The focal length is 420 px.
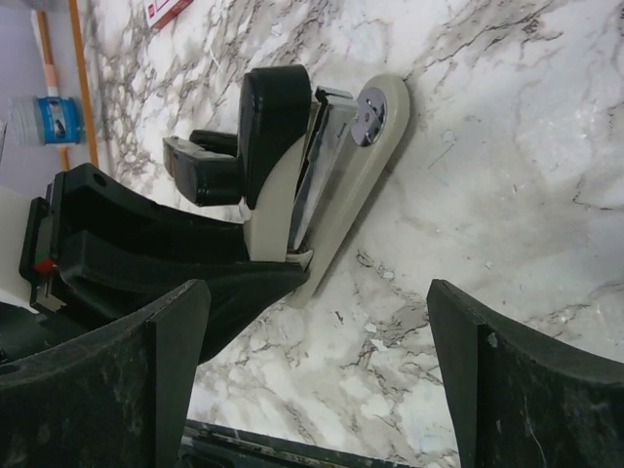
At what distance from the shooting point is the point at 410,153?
0.203m

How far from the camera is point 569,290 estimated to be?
0.157m

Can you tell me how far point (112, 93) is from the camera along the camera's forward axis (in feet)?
1.690

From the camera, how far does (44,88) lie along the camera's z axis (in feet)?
2.361

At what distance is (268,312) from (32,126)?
0.432 m

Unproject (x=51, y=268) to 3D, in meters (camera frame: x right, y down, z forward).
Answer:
(-0.105, 0.014, 0.175)

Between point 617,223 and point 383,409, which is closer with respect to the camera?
point 617,223

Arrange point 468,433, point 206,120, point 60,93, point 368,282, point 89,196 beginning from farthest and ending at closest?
point 60,93 → point 206,120 → point 368,282 → point 89,196 → point 468,433

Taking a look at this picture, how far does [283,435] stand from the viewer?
1.147 feet

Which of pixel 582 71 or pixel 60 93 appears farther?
pixel 60 93

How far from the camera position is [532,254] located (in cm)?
16.6

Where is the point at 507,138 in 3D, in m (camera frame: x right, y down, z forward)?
(0.079, -0.038, 0.166)

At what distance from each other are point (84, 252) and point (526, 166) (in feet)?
0.583

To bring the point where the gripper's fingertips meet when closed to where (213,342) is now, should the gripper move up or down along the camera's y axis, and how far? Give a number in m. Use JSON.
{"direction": "down", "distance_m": 0.040}

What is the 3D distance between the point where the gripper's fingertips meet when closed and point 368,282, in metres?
0.097

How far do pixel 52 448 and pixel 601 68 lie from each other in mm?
180

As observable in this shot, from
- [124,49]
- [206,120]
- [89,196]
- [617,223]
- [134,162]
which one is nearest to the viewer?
[617,223]

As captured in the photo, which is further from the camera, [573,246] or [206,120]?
[206,120]

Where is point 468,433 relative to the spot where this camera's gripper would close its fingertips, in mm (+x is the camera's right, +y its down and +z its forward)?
(37, 32, -43)

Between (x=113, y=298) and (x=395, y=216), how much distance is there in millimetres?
137

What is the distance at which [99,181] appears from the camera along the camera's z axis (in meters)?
0.215

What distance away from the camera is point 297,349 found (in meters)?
0.309

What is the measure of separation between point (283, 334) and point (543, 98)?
23.7 cm

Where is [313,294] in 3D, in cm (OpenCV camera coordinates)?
(0.1, 4.1, 28.3)

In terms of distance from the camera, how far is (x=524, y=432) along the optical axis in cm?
7.5

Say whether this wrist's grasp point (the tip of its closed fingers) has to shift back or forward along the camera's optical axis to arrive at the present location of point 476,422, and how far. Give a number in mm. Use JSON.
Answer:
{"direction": "back", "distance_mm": 49}
